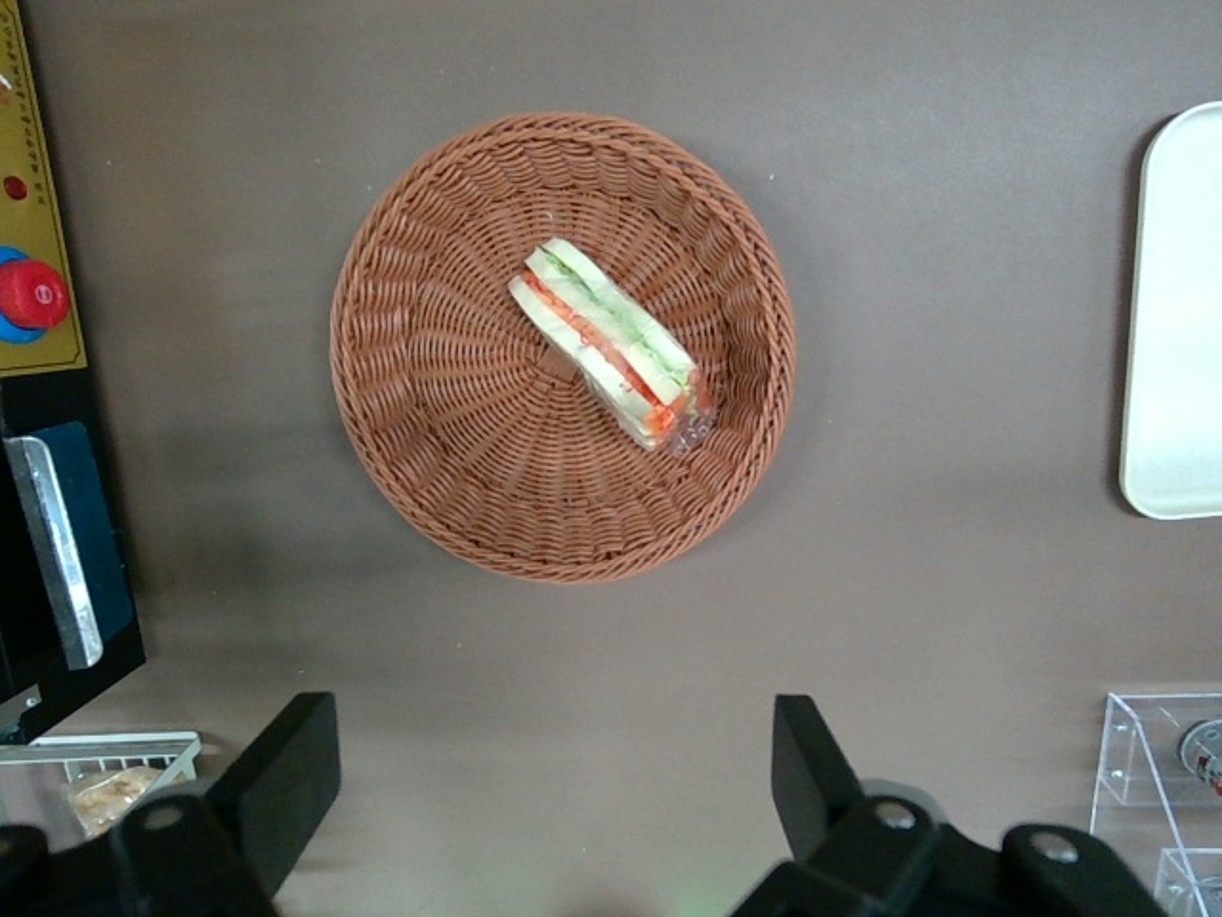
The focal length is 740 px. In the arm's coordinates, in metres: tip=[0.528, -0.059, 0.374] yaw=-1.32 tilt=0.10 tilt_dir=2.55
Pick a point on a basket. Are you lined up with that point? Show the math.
Basket: at (442, 442)
Going straight down, the gripper lands at: (636, 420)
Offset right in the picture ≈ -0.141 m
Offset up in the picture ≈ -0.017 m
Picture right, in the arm's axes = (cos(yaw), sin(yaw)) = (cos(-1.32), sin(-1.32)) = (0.248, -0.969)
Picture up, in the arm's axes = (-sin(yaw), cos(yaw)) = (0.969, 0.248)
Move = offset right × picture right + offset up × picture up = -0.141 × (0.248, -0.969) + (-0.017) × (0.969, 0.248) = (-0.051, 0.132) m
New position = tip + move = (0.528, -0.059) + (-0.051, 0.132) = (0.477, 0.073) m
Distance to move = √((-0.051)² + 0.132²) = 0.142 m
Lined up (within 0.02 m)? 0.142 ≥ 0.02, so no
